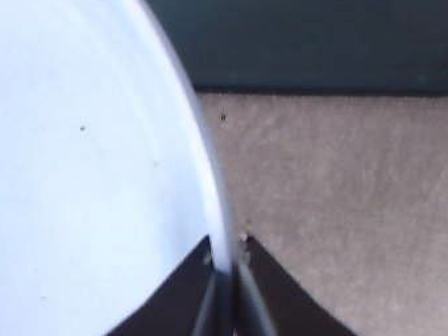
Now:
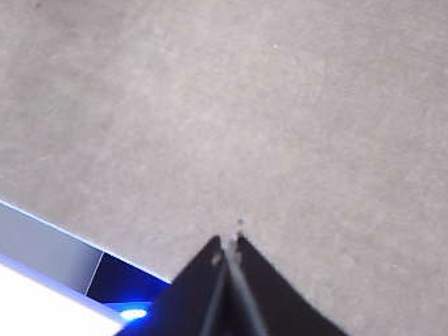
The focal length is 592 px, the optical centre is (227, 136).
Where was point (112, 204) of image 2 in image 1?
out of view
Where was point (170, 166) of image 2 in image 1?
out of view
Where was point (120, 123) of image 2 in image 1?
out of view
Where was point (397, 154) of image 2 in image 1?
out of view
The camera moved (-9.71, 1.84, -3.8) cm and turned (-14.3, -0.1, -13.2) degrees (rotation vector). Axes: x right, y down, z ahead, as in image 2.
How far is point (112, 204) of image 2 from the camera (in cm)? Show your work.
Match in image 1: out of view, so can't triangulate
Depth: about 41.5 cm
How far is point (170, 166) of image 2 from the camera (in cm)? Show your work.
Match in image 1: out of view, so can't triangulate
Depth: about 40.7 cm
